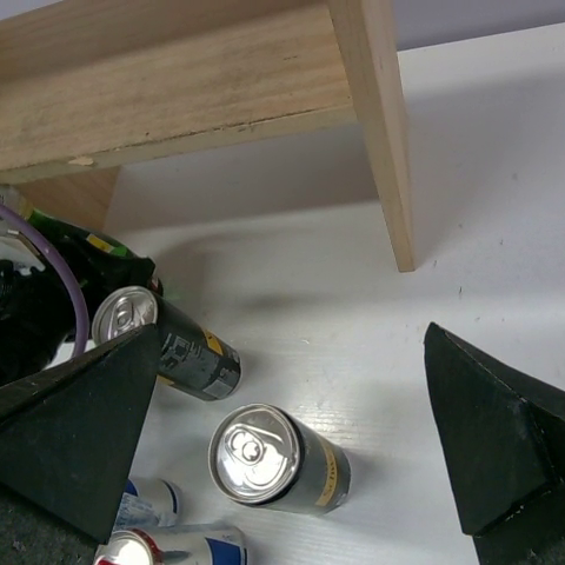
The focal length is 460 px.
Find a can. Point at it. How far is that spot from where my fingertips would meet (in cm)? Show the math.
Where the fingertips would meet: at (289, 337), depth ≈ 14.9 cm
Can: at (268, 462), depth ≈ 25.4 cm
Forward = object depth - fingertip depth = 25.4 - 14.9 = 10.5 cm
Right of the fingertips ≈ -1.5 cm
Down from the fingertips ≈ 8.2 cm
Distance = sqrt(forward^2 + right^2 + down^2) = sqrt(10.5^2 + (-1.5)^2 + 8.2^2) = 13.4 cm
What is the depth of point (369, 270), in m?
0.451
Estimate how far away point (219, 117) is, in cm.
28.6
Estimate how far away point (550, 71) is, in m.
0.489
